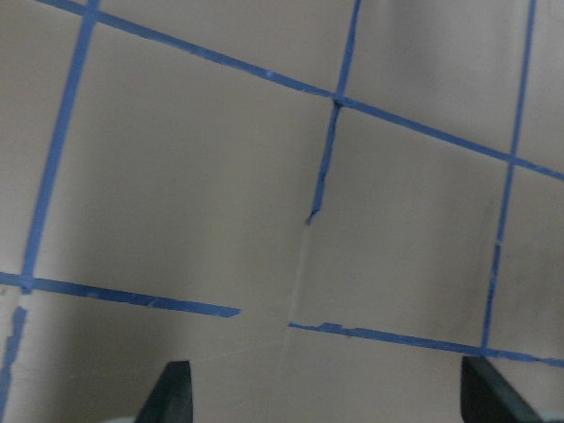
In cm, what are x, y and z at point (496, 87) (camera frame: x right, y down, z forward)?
(26.2, -15.1, 53.3)

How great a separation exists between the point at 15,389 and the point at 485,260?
498mm

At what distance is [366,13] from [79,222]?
361 mm

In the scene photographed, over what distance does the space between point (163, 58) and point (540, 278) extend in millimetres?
512

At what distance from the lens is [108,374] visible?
391mm

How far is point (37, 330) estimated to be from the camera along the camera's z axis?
373mm

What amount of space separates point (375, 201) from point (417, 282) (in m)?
0.105

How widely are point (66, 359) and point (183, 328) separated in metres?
0.100

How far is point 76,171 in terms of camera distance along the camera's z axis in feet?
1.257

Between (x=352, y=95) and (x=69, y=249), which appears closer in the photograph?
(x=69, y=249)

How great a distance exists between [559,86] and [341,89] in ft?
1.041

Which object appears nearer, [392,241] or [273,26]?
[273,26]

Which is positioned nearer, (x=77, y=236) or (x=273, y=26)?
(x=77, y=236)

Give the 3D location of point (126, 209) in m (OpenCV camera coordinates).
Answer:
(-0.139, -0.002, 0.396)

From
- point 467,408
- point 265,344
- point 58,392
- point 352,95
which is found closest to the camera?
point 467,408

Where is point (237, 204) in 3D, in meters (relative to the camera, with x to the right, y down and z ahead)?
(-0.043, -0.006, 0.428)

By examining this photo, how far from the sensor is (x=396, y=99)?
1.598 feet

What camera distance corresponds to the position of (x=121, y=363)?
0.394 metres

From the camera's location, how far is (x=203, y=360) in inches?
16.41

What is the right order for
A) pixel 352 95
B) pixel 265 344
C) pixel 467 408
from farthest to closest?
1. pixel 352 95
2. pixel 265 344
3. pixel 467 408

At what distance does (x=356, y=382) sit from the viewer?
46.8cm

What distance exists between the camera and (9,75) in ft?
1.203

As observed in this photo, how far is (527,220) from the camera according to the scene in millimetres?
547
